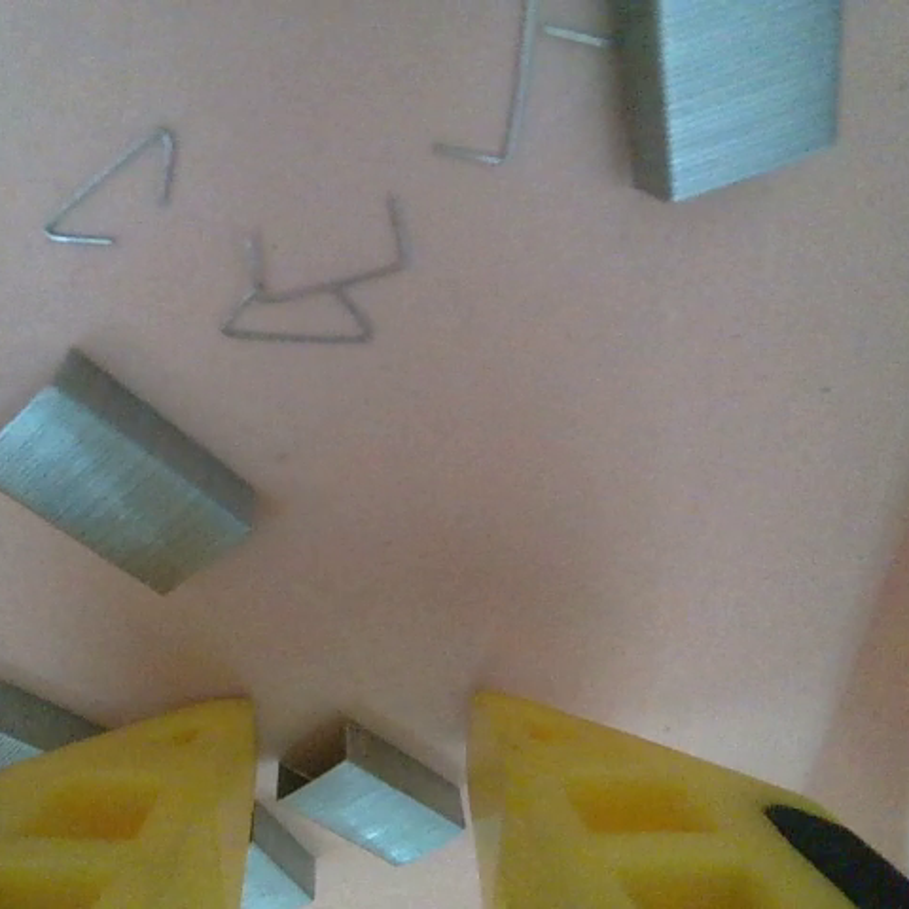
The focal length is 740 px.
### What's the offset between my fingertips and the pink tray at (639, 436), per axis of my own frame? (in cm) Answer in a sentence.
The move is 2.7 cm right, 4.2 cm up and 0.3 cm back.

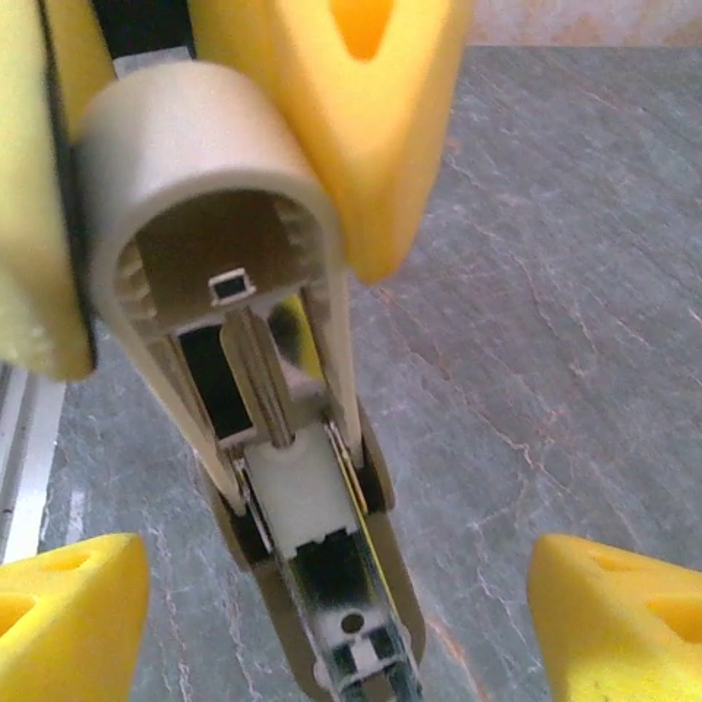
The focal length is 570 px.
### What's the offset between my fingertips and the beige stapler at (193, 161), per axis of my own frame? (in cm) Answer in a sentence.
The move is 1.1 cm left, 6.6 cm up and 2.6 cm back.

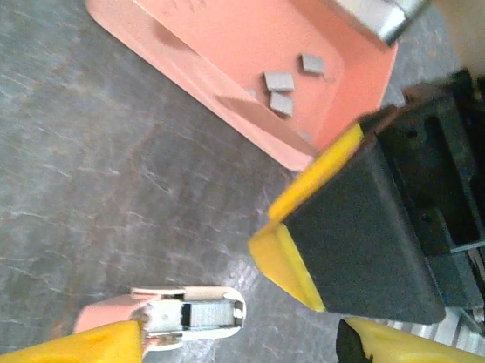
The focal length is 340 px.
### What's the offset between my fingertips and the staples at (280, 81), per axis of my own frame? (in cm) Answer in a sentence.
The move is 2.7 cm right, 5.0 cm up and 17.6 cm forward.

